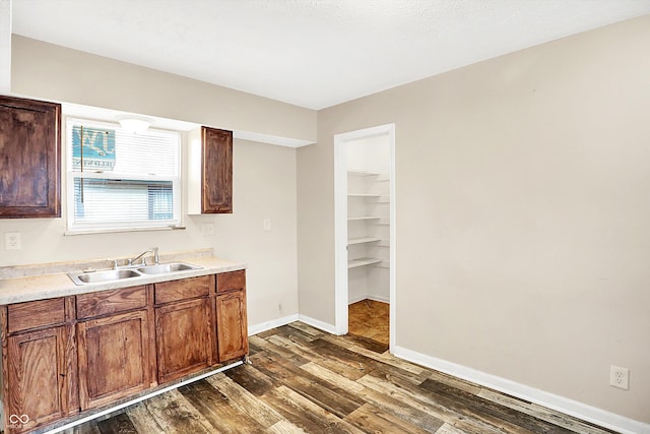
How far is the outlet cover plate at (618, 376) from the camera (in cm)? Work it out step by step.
Endpoints: (619, 366), (619, 388)
Physical size: about 14.2 cm
Size in the image = 388 - 366 = 22 px
Focal length: about 340 px
Depth = focal length * physical size / size in the image = 340 * 14.2 / 22 = 219.5 cm
